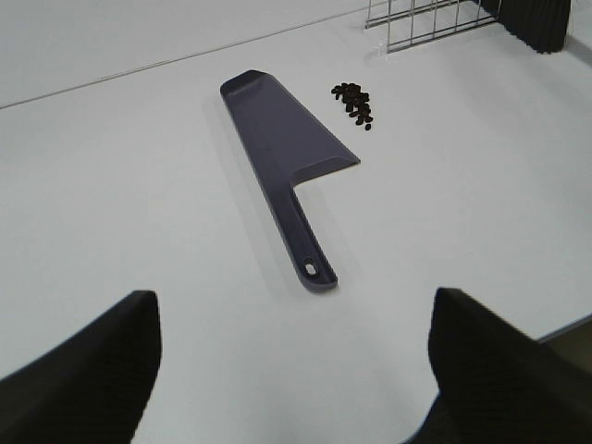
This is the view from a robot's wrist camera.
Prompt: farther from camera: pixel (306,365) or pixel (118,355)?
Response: pixel (306,365)

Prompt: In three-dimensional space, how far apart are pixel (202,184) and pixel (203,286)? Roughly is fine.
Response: approx. 13 centimeters

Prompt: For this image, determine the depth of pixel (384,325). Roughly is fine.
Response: approx. 39 centimeters

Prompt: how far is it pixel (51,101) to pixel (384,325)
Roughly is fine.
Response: approx. 55 centimeters

